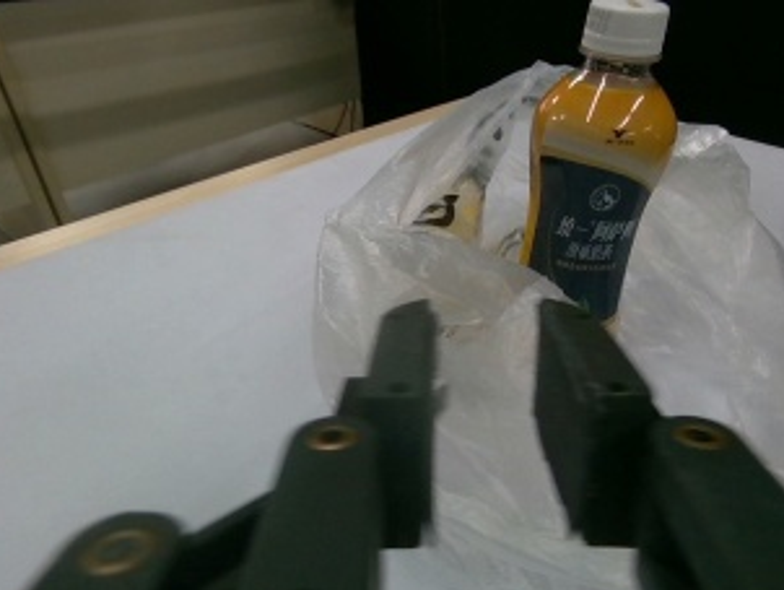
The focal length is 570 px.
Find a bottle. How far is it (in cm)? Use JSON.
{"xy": [603, 115], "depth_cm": 22.1}
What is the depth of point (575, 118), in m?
0.225
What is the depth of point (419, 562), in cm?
21.2
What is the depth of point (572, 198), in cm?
24.2
